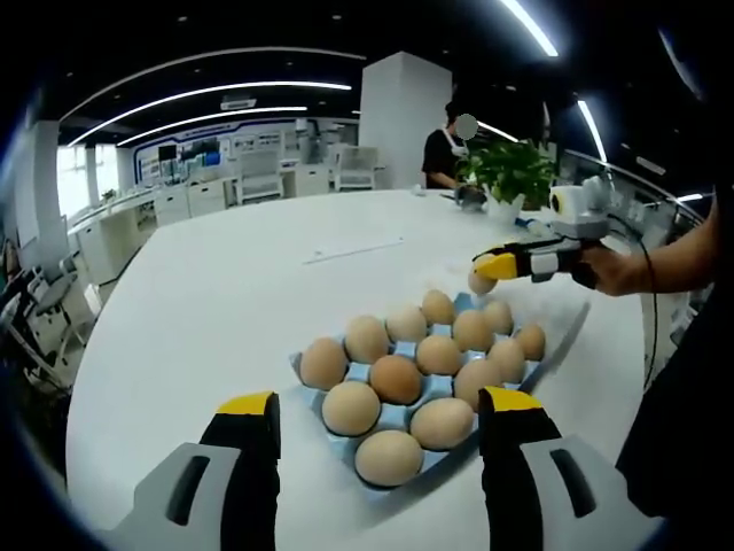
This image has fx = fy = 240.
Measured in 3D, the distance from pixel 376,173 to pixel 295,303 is 305.7cm.
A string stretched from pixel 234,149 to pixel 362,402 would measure 808.7cm.
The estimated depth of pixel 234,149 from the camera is 572.5cm.
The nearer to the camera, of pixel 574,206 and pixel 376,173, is pixel 574,206.
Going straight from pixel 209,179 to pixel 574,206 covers 274.3cm.
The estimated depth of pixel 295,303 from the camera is 33.0cm.
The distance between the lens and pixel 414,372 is 18.1cm.
